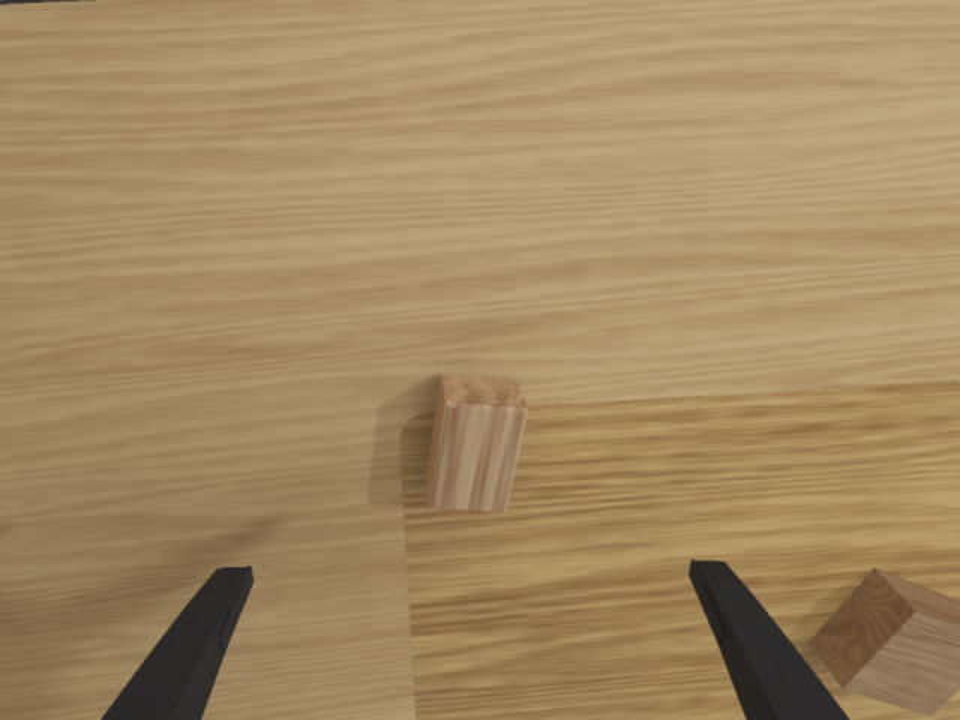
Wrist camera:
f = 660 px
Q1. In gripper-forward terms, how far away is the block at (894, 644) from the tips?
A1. about 9.8 cm

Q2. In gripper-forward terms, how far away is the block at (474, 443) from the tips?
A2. about 8.1 cm

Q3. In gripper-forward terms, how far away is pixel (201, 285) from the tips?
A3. about 9.7 cm

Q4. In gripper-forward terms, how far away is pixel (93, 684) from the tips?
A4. about 8.9 cm

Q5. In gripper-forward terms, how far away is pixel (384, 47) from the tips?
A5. about 10.3 cm

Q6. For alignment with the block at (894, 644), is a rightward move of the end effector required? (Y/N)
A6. Y

